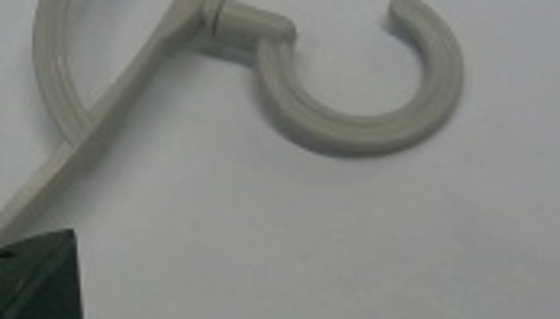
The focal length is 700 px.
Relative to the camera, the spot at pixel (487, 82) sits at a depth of 8.8in.
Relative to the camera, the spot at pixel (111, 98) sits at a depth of 8.7in.
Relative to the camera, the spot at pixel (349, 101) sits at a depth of 8.8in.
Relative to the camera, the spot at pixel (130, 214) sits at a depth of 8.0in.
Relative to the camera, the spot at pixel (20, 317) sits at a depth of 3.0in.
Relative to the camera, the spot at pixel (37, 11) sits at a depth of 9.7in.
